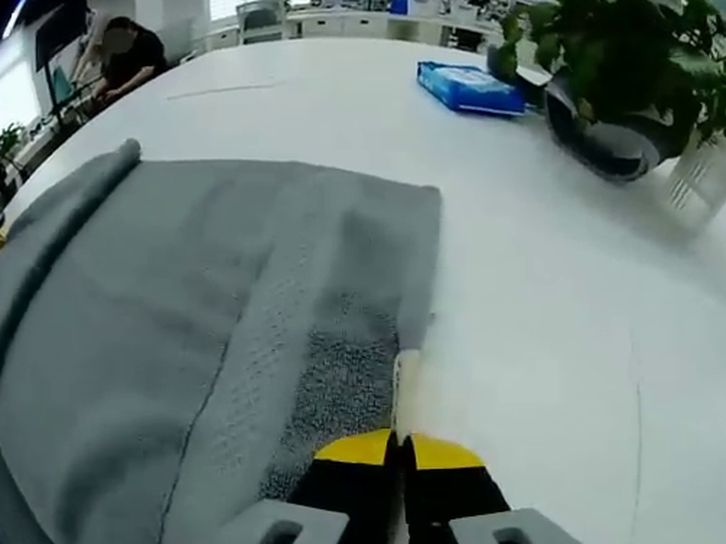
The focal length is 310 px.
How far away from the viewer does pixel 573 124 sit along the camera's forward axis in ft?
0.89

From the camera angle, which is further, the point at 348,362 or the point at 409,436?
the point at 348,362

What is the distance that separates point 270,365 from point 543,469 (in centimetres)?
13.2

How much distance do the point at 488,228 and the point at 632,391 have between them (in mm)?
144

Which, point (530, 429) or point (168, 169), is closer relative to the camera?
point (530, 429)

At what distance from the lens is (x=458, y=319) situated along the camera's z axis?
0.15m

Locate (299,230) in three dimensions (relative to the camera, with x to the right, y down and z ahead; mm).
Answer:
(-38, -25, 176)

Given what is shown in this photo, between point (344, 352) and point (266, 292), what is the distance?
53mm

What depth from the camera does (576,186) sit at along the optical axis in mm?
240

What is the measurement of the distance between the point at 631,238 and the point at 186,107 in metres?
0.63

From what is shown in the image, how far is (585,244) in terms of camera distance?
0.19m

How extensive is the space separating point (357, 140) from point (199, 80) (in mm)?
572

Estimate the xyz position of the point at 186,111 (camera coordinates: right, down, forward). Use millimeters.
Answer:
(-285, -256, 377)

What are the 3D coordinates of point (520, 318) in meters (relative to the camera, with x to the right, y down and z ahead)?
(0.085, 0.025, 0.148)

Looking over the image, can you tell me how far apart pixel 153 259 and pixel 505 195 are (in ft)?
0.86

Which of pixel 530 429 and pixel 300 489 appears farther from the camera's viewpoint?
pixel 530 429

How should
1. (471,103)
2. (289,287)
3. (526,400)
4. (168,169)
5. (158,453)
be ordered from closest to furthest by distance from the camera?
1. (158,453)
2. (526,400)
3. (289,287)
4. (168,169)
5. (471,103)

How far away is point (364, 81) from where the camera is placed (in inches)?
16.26

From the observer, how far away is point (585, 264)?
0.17 meters

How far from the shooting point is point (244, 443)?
102mm

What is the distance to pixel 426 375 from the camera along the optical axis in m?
0.13

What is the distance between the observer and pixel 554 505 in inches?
3.32

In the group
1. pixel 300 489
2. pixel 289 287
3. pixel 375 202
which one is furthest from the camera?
pixel 375 202
